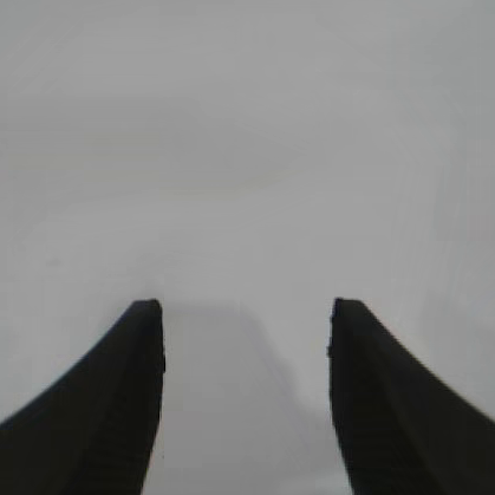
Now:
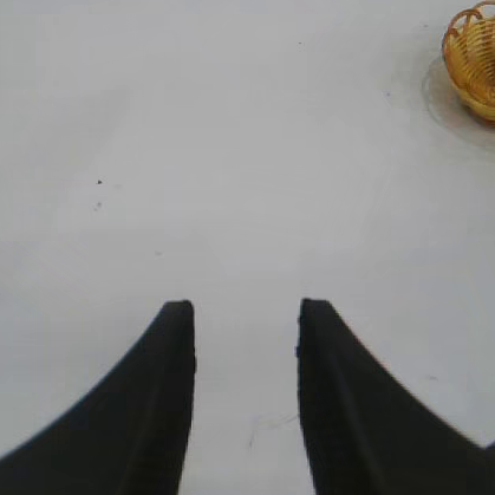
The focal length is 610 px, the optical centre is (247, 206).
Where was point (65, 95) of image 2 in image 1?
[121, 231]
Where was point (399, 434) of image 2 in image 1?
on the gripper
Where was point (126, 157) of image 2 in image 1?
[208, 357]
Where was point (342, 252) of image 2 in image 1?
out of view
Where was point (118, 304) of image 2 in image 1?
out of view
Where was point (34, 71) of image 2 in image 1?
[78, 183]
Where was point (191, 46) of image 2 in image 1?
[294, 147]
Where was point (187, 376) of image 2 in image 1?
on the gripper
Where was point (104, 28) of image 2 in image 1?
[169, 104]
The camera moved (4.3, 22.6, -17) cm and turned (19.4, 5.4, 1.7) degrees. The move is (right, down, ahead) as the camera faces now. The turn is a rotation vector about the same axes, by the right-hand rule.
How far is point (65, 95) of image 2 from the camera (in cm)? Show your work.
Same point in image 1: (121, 231)
Lens distortion: small
Corrected for the turn = (121, 231) rotated by (-19.4, -5.4, -1.7) degrees = (51, 458)
Parallax in y = 458 - 95 = 363 px
Pixels from centre = 458 - 206 = 252 px
Depth = (focal length × move down - pixels from centre × move ahead) / parallax = (610 × 22.6 - 252 × (-17)) / 363 = (13786 - (-4284)) / 363 = 18070 / 363 = 49.8 cm
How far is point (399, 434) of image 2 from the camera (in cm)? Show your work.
Same point in image 1: it moves with the camera, so can't triangulate
Estimated depth ≈ 7.6 cm
